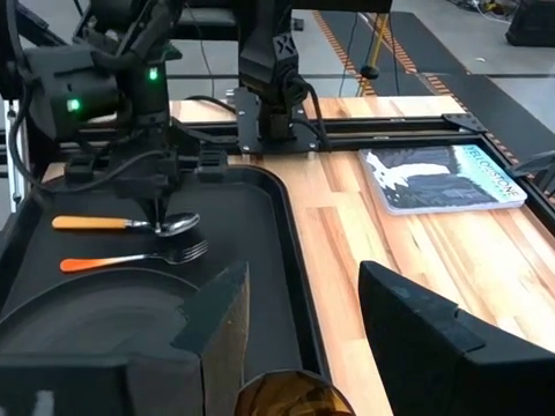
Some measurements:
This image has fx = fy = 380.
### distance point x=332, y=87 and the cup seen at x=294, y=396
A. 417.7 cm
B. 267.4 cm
B. 267.4 cm

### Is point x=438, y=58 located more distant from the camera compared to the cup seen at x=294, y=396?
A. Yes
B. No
A. Yes

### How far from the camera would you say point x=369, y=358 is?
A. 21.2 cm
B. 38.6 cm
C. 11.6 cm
B. 38.6 cm

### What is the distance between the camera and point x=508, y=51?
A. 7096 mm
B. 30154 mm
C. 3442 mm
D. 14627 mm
C. 3442 mm

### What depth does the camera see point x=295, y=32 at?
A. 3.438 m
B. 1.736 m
A. 3.438 m

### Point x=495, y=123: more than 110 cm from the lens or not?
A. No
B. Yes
B. Yes

